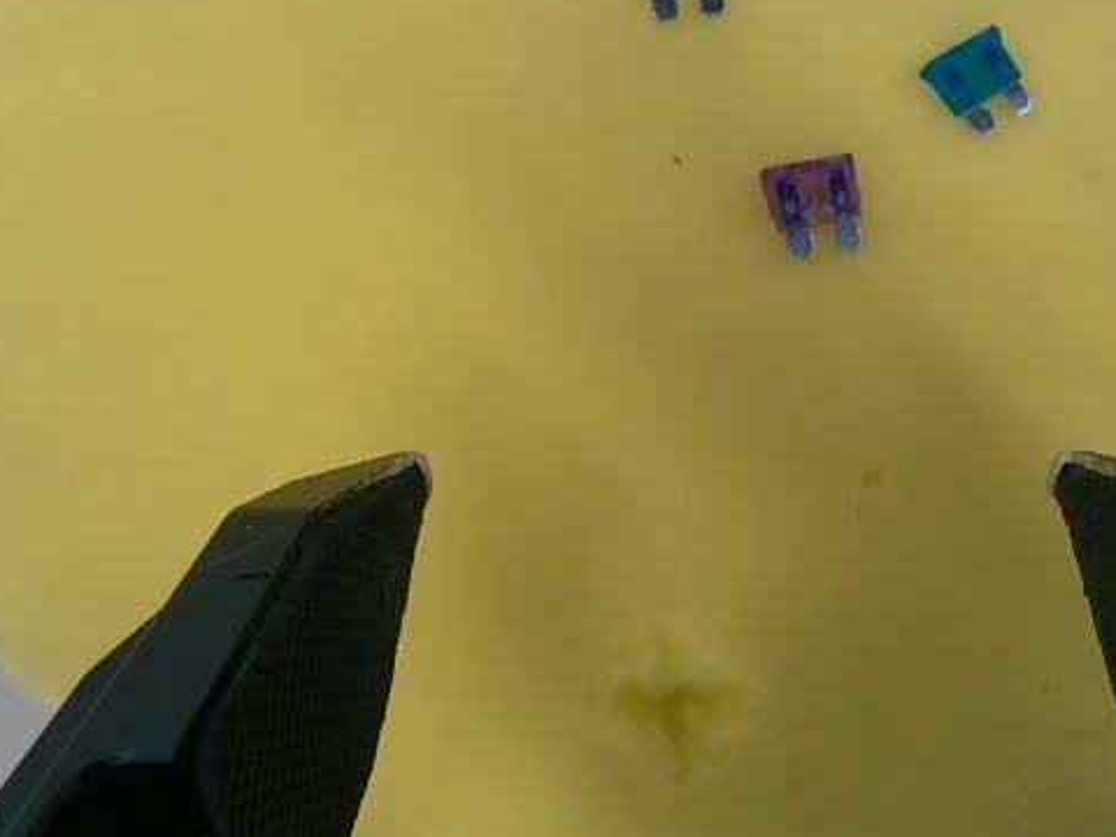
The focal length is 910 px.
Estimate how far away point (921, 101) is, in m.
0.184
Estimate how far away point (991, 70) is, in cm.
18.4
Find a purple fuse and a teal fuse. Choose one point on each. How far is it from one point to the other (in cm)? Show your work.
Purple fuse: pixel (812, 194), depth ≈ 17.3 cm
Teal fuse: pixel (977, 70), depth ≈ 18.4 cm
Offset across the image ≈ 4.5 cm
Depth offset = 18.4 - 17.3 = 1.1 cm
Distance = sqrt(offset across the image^2 + depth offset^2) = sqrt(4.5^2 + 1.1^2) = 4.6 cm
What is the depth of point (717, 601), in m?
0.145
